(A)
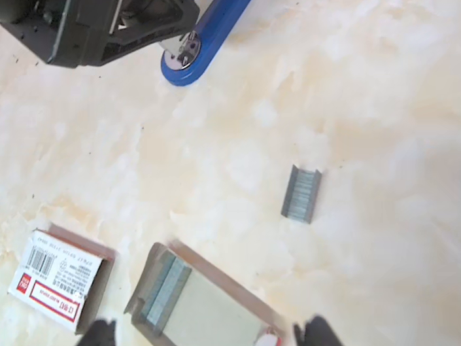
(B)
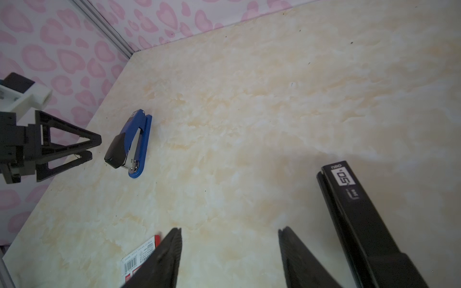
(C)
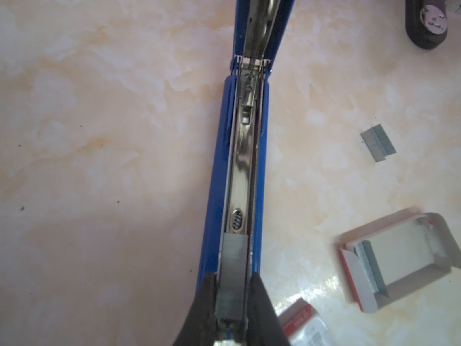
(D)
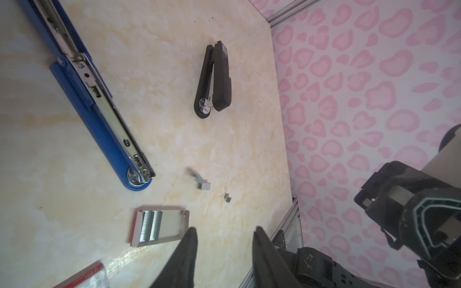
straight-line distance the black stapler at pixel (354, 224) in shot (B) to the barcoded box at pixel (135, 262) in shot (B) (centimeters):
29.2
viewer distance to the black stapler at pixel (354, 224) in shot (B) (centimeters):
13.7
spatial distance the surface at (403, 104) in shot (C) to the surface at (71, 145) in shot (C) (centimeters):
25.5
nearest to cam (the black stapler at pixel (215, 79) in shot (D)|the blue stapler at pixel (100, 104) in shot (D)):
blue stapler
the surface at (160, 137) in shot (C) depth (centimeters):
13.0
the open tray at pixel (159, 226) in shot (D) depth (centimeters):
22.6
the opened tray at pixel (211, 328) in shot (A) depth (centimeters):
23.0
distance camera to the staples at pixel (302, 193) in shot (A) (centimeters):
22.8
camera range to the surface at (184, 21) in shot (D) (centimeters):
30.0
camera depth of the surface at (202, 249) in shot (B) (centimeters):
22.5
